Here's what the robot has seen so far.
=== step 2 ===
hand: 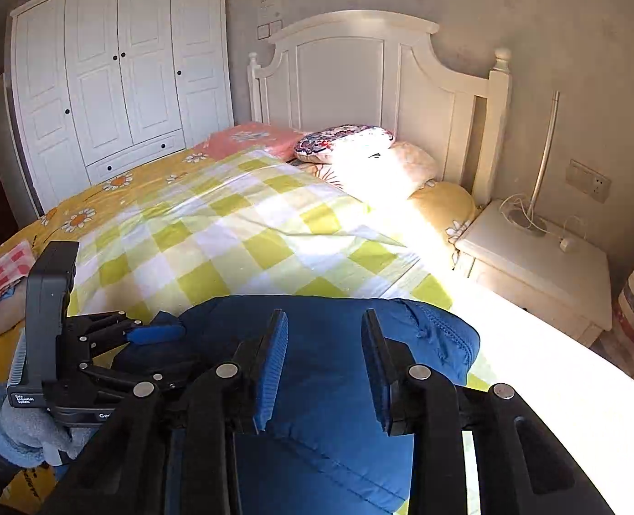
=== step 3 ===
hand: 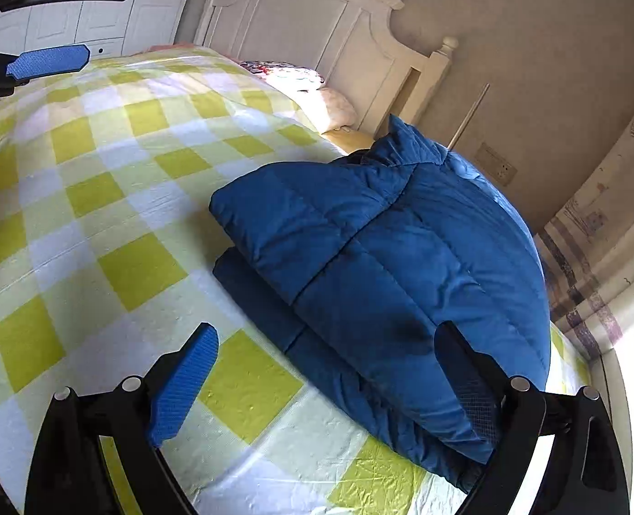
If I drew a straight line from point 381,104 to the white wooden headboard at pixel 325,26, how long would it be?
46.9 cm
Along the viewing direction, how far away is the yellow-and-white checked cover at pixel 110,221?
18.9 cm
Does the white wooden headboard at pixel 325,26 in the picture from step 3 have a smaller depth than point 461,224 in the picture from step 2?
no
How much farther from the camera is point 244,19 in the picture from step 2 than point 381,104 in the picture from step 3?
39.2 cm
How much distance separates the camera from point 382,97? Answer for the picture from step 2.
100.1 cm
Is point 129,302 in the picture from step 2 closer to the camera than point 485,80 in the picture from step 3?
yes
